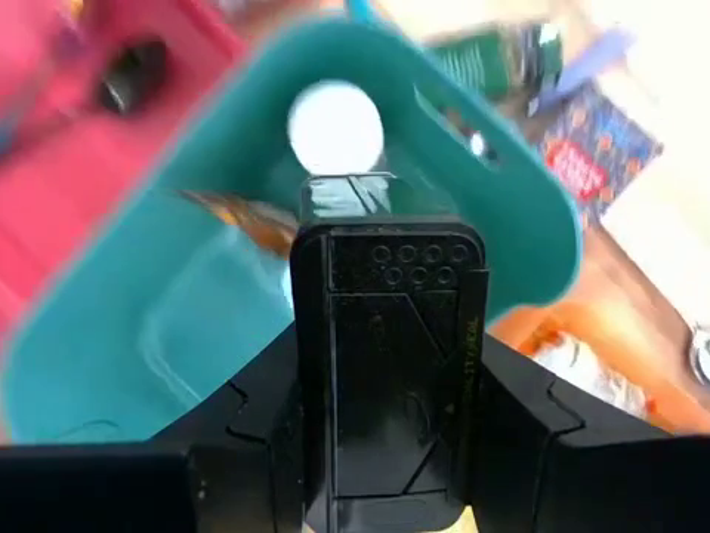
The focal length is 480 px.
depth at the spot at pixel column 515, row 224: 271 millimetres
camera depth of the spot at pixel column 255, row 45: 337 millimetres
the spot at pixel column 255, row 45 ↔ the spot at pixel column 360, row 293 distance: 317 millimetres
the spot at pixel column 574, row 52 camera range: 336 millimetres
